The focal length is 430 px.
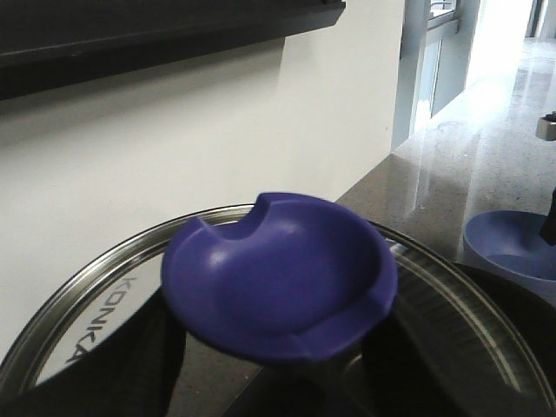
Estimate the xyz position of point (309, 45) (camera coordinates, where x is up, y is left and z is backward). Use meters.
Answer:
(0.181, -0.039, -0.536)

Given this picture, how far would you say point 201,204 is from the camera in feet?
1.44

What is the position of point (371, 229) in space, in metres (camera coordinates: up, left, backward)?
(-0.011, -0.027, -0.126)

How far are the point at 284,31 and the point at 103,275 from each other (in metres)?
0.29

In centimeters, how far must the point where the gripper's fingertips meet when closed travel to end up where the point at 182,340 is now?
2.8

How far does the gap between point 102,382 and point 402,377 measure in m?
0.07

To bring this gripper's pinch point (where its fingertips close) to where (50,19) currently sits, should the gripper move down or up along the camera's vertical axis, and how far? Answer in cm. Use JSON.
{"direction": "up", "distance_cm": 12.3}

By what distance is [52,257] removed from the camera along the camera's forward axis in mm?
315

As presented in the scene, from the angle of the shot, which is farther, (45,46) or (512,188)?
(512,188)

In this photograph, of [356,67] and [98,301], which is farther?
[356,67]

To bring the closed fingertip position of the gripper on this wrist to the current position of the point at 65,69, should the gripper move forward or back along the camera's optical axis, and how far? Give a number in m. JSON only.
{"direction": "forward", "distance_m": 0.114}

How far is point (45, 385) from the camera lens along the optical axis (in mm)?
63

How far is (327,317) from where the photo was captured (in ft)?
0.37

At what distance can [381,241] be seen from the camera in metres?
0.12

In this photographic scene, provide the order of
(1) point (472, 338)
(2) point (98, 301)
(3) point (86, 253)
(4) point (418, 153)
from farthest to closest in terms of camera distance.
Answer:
(4) point (418, 153), (3) point (86, 253), (2) point (98, 301), (1) point (472, 338)

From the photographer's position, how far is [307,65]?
1.778ft

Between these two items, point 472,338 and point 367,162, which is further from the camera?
point 367,162

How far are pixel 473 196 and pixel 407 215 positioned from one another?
0.14 metres

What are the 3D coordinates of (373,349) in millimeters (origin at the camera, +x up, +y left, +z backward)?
(-41, -25, -112)

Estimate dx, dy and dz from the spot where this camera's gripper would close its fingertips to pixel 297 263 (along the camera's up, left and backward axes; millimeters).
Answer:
(12, -6, -10)

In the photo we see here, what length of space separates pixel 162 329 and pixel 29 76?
0.17 metres

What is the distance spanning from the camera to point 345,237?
12.9 cm

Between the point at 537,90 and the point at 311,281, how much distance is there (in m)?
1.41

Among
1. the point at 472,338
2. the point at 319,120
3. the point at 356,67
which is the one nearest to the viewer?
the point at 472,338

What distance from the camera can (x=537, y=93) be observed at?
1.24 m

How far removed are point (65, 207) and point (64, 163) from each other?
32 millimetres

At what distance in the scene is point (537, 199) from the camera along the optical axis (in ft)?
2.34
